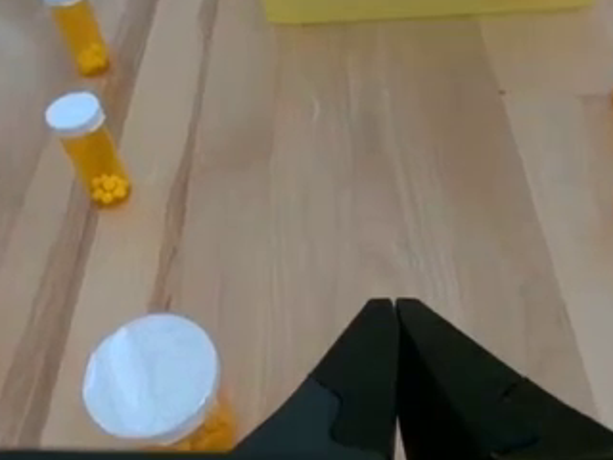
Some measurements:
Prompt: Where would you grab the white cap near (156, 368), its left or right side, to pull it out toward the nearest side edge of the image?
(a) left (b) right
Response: (a) left

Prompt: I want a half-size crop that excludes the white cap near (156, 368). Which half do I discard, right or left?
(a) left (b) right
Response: (a) left

